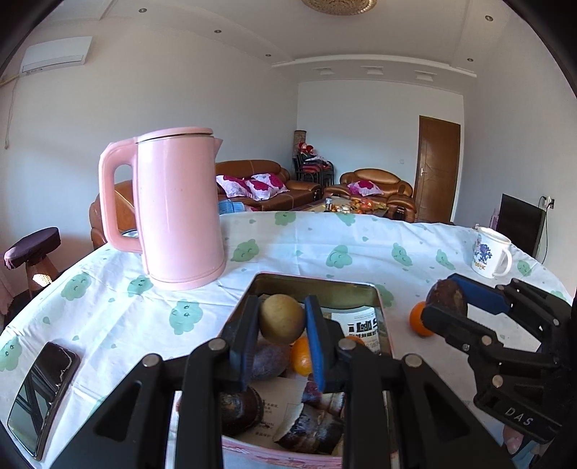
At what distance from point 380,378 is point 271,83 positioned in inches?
174.75

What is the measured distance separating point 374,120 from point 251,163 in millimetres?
2569

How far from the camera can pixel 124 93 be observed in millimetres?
1400

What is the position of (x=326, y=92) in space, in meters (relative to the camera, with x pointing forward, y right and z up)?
(3.729, 0.932, 3.218)

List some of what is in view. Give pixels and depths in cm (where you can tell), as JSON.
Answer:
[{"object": "white mug", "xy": [490, 253]}, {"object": "pink kettle", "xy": [177, 209], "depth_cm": 26.8}, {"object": "phone", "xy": [43, 393]}, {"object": "metal tin tray", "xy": [317, 285], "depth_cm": 25.8}, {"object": "round tan fruit", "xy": [282, 318], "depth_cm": 10.1}]

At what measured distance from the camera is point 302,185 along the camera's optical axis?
137.91 inches

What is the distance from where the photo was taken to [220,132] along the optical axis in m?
2.720

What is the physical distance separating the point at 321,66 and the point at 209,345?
4.458 metres

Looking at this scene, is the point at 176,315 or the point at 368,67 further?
the point at 368,67

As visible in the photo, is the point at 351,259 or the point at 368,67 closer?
the point at 351,259

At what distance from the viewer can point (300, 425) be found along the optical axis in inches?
4.03

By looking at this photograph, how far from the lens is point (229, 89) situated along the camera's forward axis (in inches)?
101.80

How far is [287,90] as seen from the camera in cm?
371.8

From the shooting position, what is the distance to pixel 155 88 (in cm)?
168.3

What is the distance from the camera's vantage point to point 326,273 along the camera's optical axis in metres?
0.360

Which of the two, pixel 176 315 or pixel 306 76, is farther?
pixel 306 76

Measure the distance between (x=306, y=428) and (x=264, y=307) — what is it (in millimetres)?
85

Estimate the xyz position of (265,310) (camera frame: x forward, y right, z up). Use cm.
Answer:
(10.5, -0.8, -3.1)
